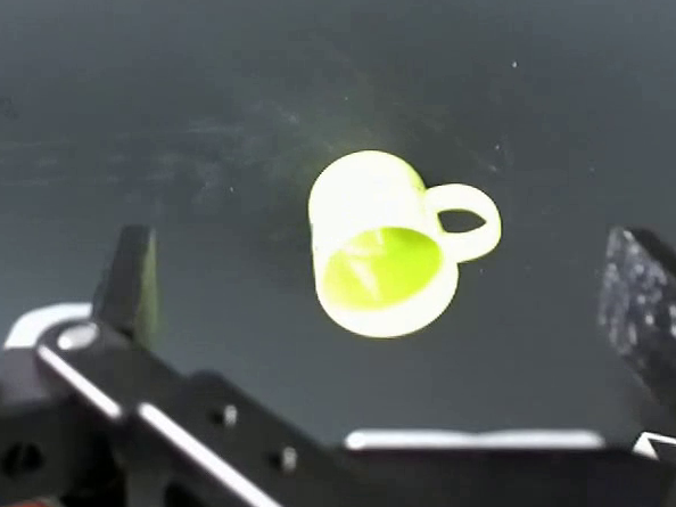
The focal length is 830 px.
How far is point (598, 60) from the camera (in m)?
0.551
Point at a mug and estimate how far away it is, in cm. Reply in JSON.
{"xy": [387, 254], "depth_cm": 58.1}
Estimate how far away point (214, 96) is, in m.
0.570
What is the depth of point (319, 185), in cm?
59.3
